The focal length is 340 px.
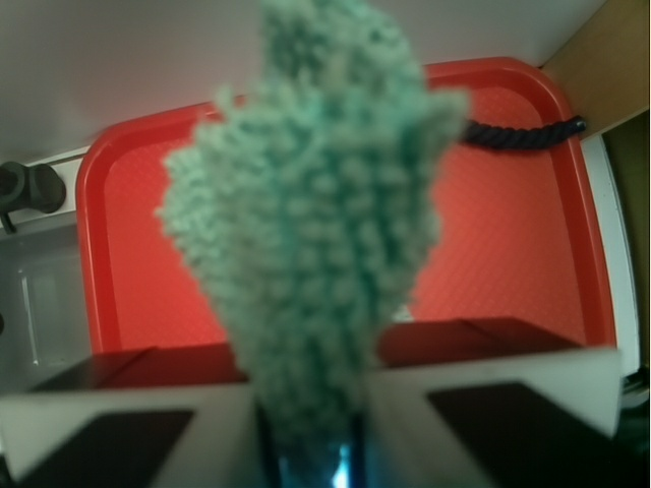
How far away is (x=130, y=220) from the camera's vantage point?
0.935 ft

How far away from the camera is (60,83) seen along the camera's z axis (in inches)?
9.13

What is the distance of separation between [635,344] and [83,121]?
1.711 ft

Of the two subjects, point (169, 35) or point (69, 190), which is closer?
point (169, 35)

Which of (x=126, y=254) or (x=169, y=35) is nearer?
(x=169, y=35)

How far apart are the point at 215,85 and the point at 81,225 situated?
164 millimetres

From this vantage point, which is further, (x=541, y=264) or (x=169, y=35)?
(x=541, y=264)

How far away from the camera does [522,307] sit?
26.5cm

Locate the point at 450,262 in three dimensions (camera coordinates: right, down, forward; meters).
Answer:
(0.114, 0.011, 0.270)

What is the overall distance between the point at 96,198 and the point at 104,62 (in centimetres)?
11.7

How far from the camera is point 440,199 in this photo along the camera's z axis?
273 millimetres

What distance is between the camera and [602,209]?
271 millimetres

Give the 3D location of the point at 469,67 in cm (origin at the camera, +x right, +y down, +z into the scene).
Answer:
(13.3, -15.1, 26.8)

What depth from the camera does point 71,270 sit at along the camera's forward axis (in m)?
0.298

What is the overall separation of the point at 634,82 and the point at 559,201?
4.14 inches

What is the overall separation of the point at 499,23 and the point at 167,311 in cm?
34.0

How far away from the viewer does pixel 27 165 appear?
31.6cm

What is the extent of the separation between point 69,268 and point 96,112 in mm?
143

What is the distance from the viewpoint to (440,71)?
0.269m

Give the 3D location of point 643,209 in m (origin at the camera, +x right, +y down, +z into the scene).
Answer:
(0.282, -0.033, 0.253)

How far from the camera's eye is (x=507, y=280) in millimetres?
267
